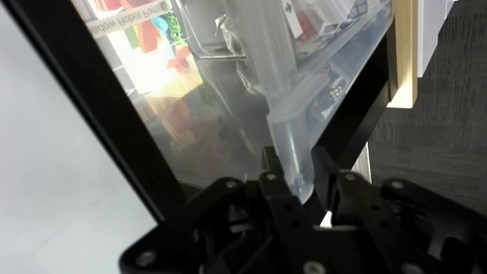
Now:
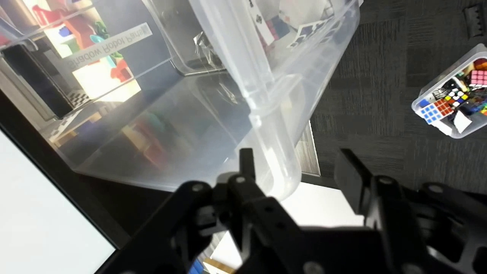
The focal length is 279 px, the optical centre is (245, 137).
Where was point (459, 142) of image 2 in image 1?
out of view
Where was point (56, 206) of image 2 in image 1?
hidden
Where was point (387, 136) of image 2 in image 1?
[462, 150]
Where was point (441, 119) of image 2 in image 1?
out of view
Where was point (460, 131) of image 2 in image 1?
out of view
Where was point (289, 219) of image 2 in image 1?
on the gripper
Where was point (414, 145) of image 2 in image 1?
out of view
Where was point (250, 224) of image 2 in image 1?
on the gripper
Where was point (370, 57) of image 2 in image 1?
[451, 57]
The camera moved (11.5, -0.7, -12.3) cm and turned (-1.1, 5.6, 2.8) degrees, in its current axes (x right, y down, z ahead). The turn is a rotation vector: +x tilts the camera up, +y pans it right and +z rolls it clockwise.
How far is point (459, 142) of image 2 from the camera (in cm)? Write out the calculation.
Match in image 1: out of view, so can't triangulate
Estimated depth ≈ 138.0 cm
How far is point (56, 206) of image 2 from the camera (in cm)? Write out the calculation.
Match in image 1: hidden, so can't triangulate
Estimated depth ≈ 25.8 cm
